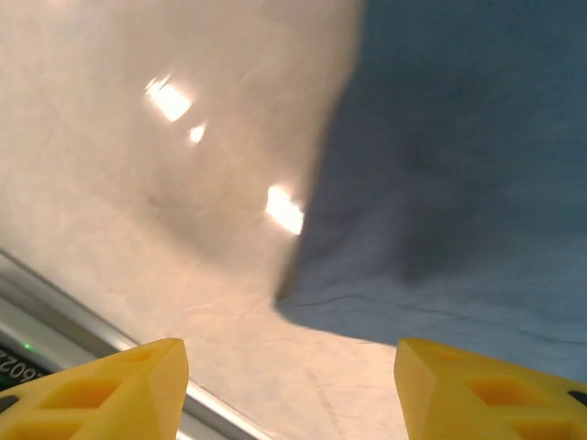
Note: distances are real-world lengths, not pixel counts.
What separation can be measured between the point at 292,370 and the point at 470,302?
6.9 centimetres

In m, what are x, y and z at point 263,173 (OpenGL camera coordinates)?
(-0.007, 0.013, -0.097)

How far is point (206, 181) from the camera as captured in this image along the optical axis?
0.100m

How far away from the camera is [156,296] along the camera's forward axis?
124 mm

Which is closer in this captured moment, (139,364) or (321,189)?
(139,364)

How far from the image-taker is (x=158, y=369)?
7.5 cm

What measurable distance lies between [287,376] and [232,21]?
0.397 feet

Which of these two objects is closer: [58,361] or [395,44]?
[395,44]

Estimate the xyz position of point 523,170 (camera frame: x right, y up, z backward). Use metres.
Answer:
(0.060, 0.013, -0.090)

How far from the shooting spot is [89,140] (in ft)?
0.319

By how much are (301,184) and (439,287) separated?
0.179ft

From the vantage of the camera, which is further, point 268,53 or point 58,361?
point 58,361

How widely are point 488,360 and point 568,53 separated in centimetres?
6.8

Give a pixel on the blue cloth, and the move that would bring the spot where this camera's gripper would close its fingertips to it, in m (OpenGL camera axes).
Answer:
(459,183), offset (0.044, 0.045, -0.001)

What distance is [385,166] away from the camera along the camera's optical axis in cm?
9.3

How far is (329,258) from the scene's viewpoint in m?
0.110

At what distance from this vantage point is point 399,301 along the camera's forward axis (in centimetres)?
11.6

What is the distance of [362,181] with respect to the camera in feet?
0.315
